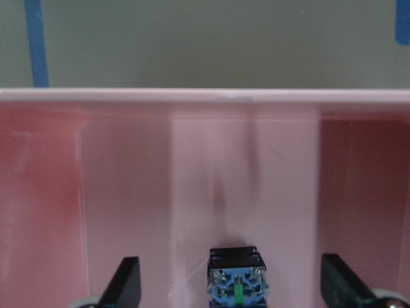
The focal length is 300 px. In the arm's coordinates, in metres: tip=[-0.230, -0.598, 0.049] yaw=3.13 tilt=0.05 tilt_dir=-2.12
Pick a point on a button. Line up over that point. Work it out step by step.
Button: pixel (236, 282)
Going straight down, the gripper lands at: (223, 237)
Gap right in the image: about 0.005 m
Gap up in the image: about -0.018 m
Image right, in the arm's axes = (cos(yaw), sin(yaw)) = (cos(3.13), sin(3.13)) = (-1.000, 0.012)
Image up, in the arm's axes = (-sin(yaw), cos(yaw)) = (-0.012, -1.000)
Move = gap right * image right + gap up * image up = 0.005 * (-1.000, 0.012) + (-0.018) * (-0.012, -1.000) = (-0.005, 0.018) m
Target = tip + move = (-0.230, -0.598) + (-0.005, 0.018) = (-0.235, -0.580) m
Distance to move = sqrt((-0.005)^2 + 0.018^2) = 0.019 m
Lined up before the move (within 0.02 m)? 0.019 < 0.02, so yes
